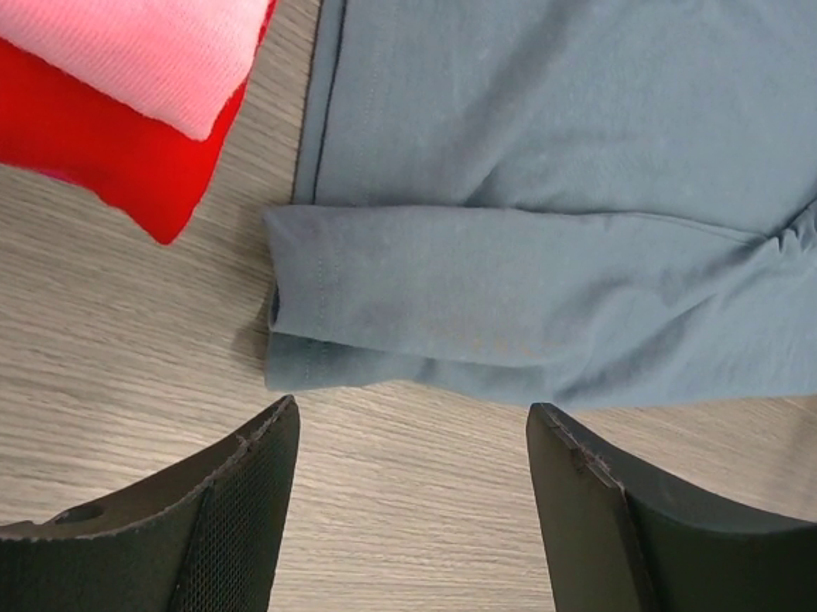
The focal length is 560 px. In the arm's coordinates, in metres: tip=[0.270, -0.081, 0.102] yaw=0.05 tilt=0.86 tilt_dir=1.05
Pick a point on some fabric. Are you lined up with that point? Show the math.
Fabric: pixel (171, 60)
Spot straight below the gripper: (304, 355)
Gap right in the picture ≈ -0.060 m
Gap up in the picture ≈ 0.070 m
Picture right, in the arm's axes = (cos(yaw), sin(yaw)) = (cos(0.05), sin(0.05)) = (0.999, 0.050)
Picture up, in the arm's axes = (-sin(yaw), cos(yaw)) = (-0.050, 0.999)
Move = gap right × picture right + gap up × picture up = -0.060 × (0.999, 0.050) + 0.070 × (-0.050, 0.999) = (-0.063, 0.067) m
Goal = tip + move = (0.270, -0.081) + (-0.063, 0.067) = (0.207, -0.014) m
Length of the move = √((-0.063)² + 0.067²) = 0.092 m
Lined up (within 0.02 m)? 0.092 ≥ 0.02, so no
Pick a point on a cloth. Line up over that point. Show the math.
Cloth: pixel (43, 120)
Spot straight below the gripper: (304, 355)
Gap right in the picture ≈ -0.077 m
Gap up in the picture ≈ 0.064 m
Picture right, in the arm's axes = (cos(yaw), sin(yaw)) = (cos(0.05), sin(0.05)) = (0.999, 0.050)
Picture up, in the arm's axes = (-sin(yaw), cos(yaw)) = (-0.050, 0.999)
Move = gap right × picture right + gap up × picture up = -0.077 × (0.999, 0.050) + 0.064 × (-0.050, 0.999) = (-0.080, 0.060) m
Goal = tip + move = (0.270, -0.081) + (-0.080, 0.060) = (0.190, -0.021) m
Length of the move = √((-0.080)² + 0.060²) = 0.100 m
Lined up to begin with (within 0.02 m)? 0.100 ≥ 0.02, so no
